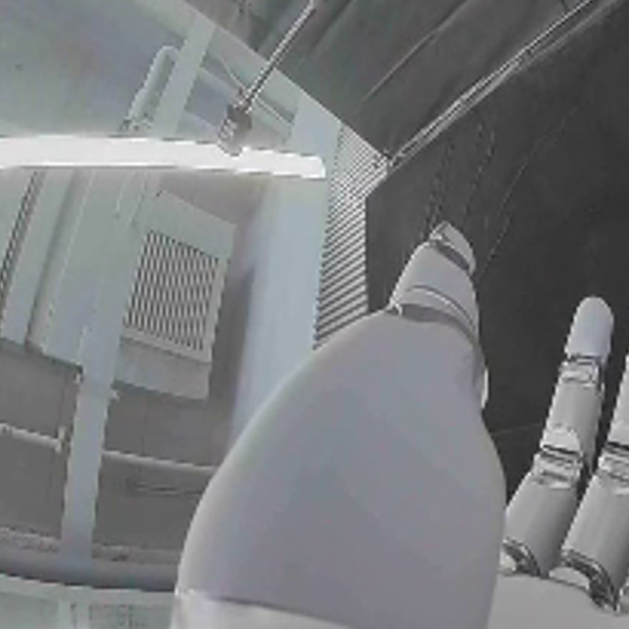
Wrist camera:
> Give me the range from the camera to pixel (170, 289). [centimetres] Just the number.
223.5
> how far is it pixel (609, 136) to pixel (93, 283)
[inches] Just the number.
80.6
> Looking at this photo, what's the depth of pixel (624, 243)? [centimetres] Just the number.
64.9
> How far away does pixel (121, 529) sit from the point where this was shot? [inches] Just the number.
74.4
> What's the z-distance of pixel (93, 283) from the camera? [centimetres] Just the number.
190.4
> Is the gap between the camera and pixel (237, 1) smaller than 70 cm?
no
